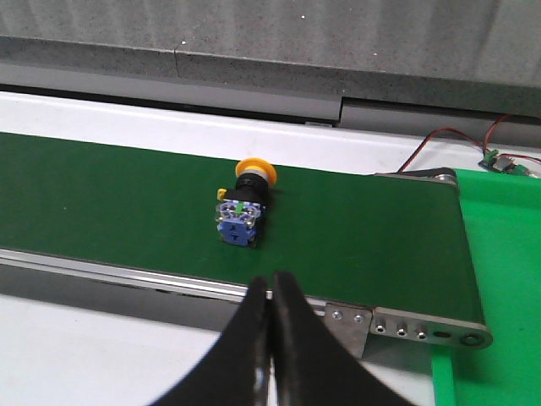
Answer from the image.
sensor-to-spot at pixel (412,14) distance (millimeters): 663
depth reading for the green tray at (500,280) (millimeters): 396
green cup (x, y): not in frame
